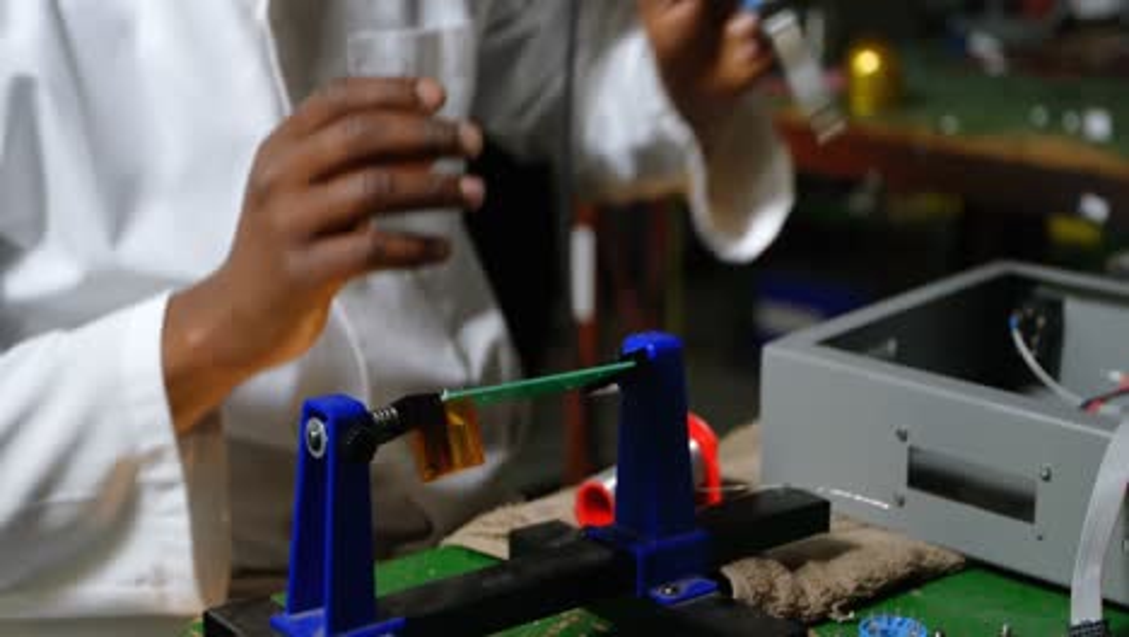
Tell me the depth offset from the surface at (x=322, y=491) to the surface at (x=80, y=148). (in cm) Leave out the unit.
30.6

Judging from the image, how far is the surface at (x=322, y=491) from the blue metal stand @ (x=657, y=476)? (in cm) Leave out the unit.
17.2

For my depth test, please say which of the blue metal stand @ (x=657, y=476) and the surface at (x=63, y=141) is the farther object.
surface at (x=63, y=141)

